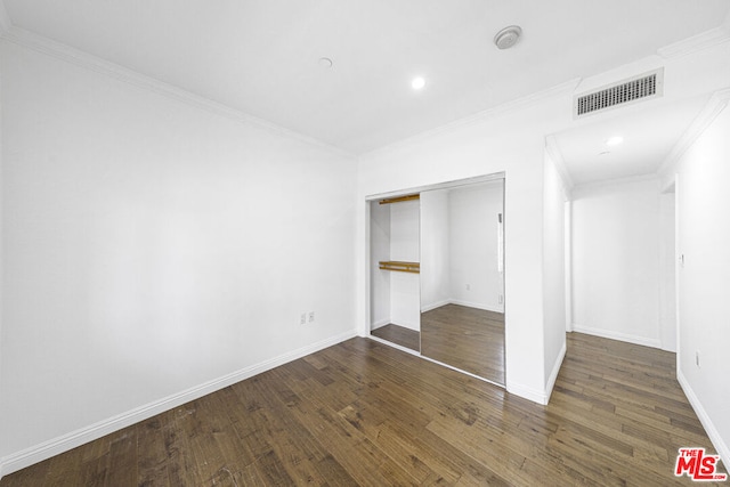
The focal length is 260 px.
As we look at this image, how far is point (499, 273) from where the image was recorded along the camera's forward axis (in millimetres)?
2885

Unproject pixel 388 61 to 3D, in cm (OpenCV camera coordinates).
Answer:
(17, -136, 191)

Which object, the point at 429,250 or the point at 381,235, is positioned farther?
the point at 381,235

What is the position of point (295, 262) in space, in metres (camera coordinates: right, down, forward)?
(-0.85, 0.24, 3.14)

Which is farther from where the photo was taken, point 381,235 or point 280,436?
point 381,235

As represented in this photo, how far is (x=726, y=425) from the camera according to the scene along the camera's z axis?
1606mm

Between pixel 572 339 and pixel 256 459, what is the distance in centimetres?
423

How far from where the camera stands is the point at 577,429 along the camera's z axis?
1.93 m

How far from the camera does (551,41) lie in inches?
66.1

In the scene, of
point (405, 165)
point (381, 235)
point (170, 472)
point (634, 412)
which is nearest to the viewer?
point (170, 472)

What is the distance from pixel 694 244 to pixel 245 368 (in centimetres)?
422

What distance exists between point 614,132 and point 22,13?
417 cm

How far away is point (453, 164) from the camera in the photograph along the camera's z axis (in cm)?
283

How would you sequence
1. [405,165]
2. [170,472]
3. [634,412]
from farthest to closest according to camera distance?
1. [405,165]
2. [634,412]
3. [170,472]

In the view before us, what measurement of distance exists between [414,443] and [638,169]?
4090 mm

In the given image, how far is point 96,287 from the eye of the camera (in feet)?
6.17

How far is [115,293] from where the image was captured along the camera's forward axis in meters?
1.96

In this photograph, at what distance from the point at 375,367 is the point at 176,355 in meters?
1.94

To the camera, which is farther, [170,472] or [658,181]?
[658,181]

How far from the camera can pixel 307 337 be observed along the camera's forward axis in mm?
3248

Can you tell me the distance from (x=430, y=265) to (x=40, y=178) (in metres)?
3.52

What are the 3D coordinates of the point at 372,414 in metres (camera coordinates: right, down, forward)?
(0.06, 1.42, 2.12)

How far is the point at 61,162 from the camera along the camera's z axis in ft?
5.82
